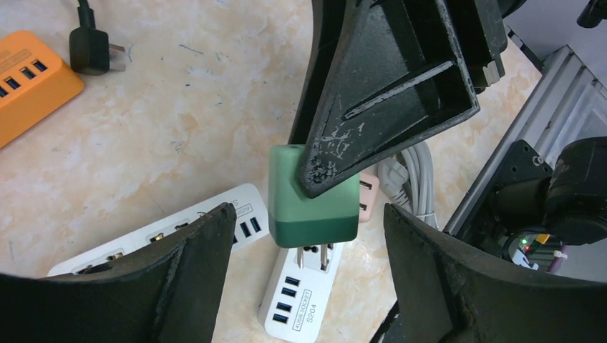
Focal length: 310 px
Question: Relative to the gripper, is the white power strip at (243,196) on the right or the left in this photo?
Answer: left

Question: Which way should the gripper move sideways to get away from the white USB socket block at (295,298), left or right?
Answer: right

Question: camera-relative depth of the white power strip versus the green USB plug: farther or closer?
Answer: farther

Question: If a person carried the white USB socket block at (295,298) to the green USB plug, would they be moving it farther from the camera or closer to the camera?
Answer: closer

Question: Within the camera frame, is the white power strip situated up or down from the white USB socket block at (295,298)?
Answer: up

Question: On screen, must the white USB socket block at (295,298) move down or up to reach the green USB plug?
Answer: up

